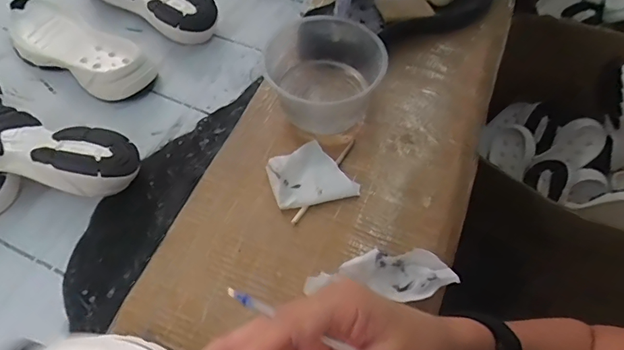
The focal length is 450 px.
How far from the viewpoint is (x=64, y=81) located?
0.607 meters

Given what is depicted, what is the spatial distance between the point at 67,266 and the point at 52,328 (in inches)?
2.49

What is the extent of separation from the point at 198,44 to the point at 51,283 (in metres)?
0.371

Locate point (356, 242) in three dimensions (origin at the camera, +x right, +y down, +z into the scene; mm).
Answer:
(45, 68, 452)

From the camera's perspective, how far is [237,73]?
2.058ft

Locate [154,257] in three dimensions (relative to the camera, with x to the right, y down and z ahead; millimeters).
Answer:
(-151, 79, 432)

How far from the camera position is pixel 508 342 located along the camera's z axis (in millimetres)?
281

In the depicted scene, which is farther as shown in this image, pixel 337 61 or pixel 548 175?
pixel 548 175

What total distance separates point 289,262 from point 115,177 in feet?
0.675

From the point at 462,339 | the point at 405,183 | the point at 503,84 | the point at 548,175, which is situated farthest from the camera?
the point at 503,84

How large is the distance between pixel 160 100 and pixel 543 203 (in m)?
0.593

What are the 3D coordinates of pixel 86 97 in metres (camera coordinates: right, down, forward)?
(-0.298, -0.103, 0.596)

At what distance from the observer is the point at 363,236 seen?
0.455 metres

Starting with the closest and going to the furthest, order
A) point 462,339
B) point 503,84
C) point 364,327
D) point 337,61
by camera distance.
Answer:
point 364,327 < point 462,339 < point 337,61 < point 503,84

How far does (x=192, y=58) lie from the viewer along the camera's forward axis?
638 millimetres

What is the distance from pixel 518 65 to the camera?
3.300 feet

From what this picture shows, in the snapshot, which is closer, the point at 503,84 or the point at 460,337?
the point at 460,337

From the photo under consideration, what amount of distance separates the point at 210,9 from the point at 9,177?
0.338 meters

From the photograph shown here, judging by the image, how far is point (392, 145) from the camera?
0.524 meters

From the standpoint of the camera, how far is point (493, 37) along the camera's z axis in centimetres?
61.2

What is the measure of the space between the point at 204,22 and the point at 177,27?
0.036 m

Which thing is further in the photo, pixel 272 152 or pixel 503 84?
pixel 503 84

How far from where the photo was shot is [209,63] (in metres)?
0.638
